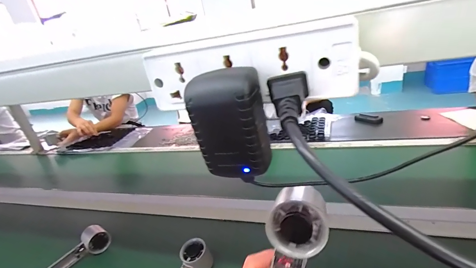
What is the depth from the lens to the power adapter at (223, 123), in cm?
19.2
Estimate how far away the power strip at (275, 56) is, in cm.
20.2
